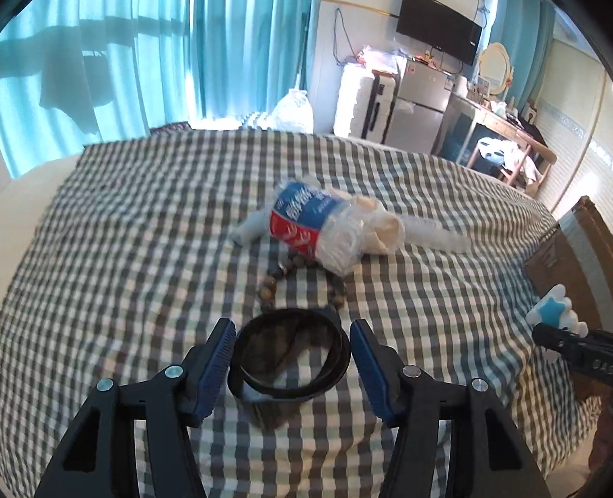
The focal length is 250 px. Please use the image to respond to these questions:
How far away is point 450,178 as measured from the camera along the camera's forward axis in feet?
1.111

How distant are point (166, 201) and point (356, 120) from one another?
1.491 metres

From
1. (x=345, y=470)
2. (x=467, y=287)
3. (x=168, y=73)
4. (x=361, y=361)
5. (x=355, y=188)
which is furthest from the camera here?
(x=168, y=73)

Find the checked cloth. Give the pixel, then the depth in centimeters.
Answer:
(140, 247), 21.7 centimeters

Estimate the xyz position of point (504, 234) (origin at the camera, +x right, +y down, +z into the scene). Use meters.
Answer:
(0.324, -0.028, 0.309)

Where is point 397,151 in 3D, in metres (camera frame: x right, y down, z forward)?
(0.143, -0.153, 0.351)

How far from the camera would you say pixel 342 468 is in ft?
0.412

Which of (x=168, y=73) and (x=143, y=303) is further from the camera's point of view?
(x=168, y=73)

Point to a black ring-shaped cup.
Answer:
(289,359)

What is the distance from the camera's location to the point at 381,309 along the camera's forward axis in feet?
0.708

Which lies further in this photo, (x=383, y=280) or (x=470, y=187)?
(x=470, y=187)

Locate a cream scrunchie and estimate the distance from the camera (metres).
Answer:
(382,227), 0.233 metres

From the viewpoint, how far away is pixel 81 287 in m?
0.177

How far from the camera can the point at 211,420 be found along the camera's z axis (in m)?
0.138

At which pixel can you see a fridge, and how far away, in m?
(418, 106), 1.338 m

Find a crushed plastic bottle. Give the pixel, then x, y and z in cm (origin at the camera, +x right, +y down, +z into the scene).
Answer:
(317, 227), at (0.9, -1.7, 19.6)

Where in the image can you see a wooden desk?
(515, 138)

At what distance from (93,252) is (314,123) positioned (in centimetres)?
191.5

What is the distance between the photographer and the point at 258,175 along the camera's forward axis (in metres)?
0.298

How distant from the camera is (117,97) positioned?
0.697m

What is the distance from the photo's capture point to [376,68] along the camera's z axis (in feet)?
3.912

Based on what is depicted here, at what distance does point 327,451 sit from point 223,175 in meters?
0.307

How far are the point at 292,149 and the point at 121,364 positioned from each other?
323 mm
